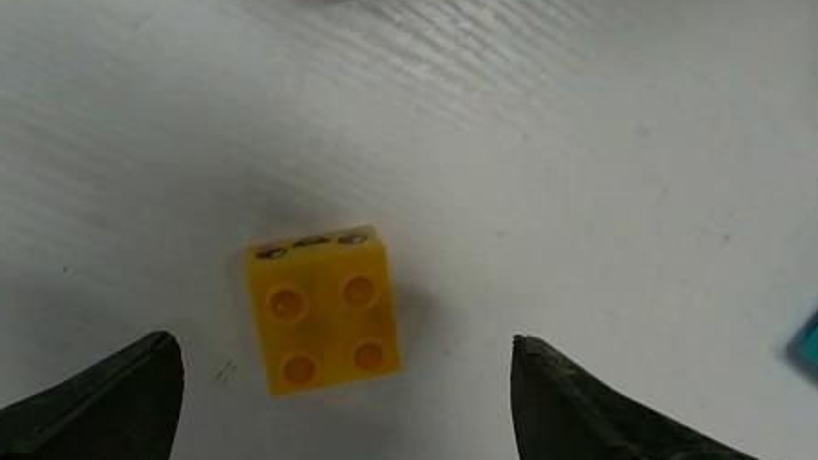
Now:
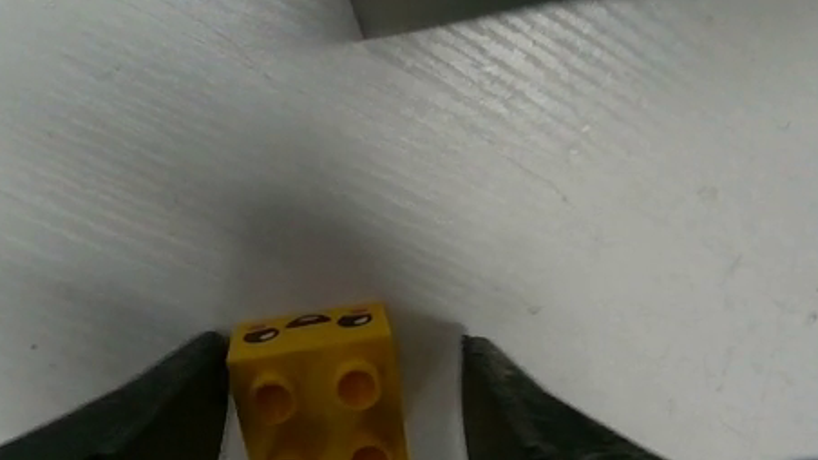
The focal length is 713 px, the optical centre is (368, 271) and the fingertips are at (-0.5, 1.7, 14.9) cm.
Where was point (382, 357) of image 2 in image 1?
[379, 266]
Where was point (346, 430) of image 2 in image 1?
[350, 329]
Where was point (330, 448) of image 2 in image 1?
[336, 345]
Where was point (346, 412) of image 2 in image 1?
[350, 312]
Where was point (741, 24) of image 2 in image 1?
out of view
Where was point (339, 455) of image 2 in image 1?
[344, 350]
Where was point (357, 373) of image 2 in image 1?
[360, 280]
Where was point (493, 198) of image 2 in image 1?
[466, 137]
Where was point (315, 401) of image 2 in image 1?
[323, 305]
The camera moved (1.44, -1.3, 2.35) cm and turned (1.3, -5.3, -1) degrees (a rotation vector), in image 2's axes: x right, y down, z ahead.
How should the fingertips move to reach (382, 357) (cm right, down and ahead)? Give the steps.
Same point in image 1: (379, 266)
Lens distortion: small
Without the rotation = (379, 266) rotated by (-1.3, 5.3, 1) degrees = (445, 283)
Shift in y = 283 - 357 = -74 px
Pixels from centre = 283 - 271 = 12 px
Depth = (focal length · move down - pixels from centre · move ahead) / shift = (713 · (-1.3) - 12 · 2.35) / (-74) = (-926.9 - 28.2) / (-74) = -955.1 / (-74) = 12.9 cm
Right of the camera = (x - centre x) · depth / focal length = (382 - 368) · 12.9 / 713 = 0.3 cm
Down from the camera = (y - centre y) · depth / focal length = (357 - 271) · 12.9 / 713 = 1.6 cm
Offset = (right, down, depth) - fingertips = (0.3, 1.6, 12.9) - (-0.5, 1.7, 14.9) = (0.8, -0.1, -2.0) cm
Is that point where the fingertips would close? maybe
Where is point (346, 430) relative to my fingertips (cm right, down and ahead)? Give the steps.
Same point in image 1: (350, 329)
Lens distortion: small
Without the rotation = (350, 329) rotated by (-1.3, 5.3, 1) degrees = (415, 346)
Shift in y = 346 - 430 = -84 px
Pixels from centre = 346 - 271 = 75 px
Depth = (focal length · move down - pixels from centre · move ahead) / shift = (713 · (-1.3) - 75 · 2.35) / (-84) = (-926.9 - 176.25) / (-84) = -1103.15 / (-84) = 13.1 cm
Right of the camera = (x - centre x) · depth / focal length = (346 - 368) · 13.1 / 713 = -0.4 cm
Down from the camera = (y - centre y) · depth / focal length = (430 - 271) · 13.1 / 713 = 2.9 cm
Offset = (right, down, depth) - fingertips = (-0.4, 2.9, 13.1) - (-0.5, 1.7, 14.9) = (0.1, 1.2, -1.8) cm
Is that point where the fingertips would close? yes
